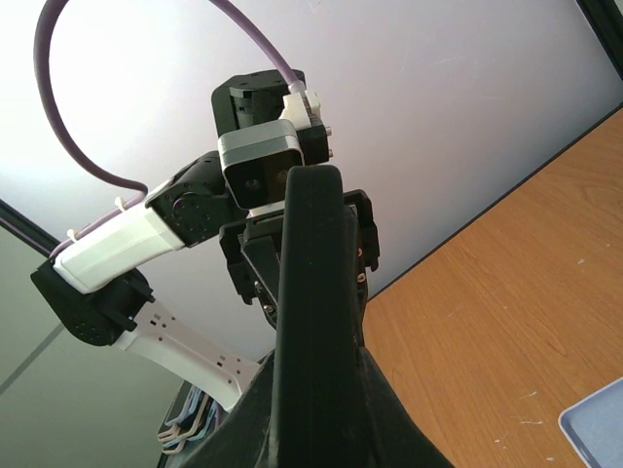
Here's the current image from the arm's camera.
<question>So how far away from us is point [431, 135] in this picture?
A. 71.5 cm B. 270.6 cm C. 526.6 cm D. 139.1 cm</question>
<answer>A</answer>
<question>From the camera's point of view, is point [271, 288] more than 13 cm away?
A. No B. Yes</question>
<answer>B</answer>
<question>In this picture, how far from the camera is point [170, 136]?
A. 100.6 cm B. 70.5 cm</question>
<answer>B</answer>
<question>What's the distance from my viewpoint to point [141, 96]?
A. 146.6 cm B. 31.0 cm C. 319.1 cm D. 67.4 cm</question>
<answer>D</answer>
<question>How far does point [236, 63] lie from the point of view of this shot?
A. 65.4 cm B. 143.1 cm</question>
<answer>A</answer>
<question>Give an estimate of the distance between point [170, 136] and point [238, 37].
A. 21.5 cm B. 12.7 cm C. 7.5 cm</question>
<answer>A</answer>
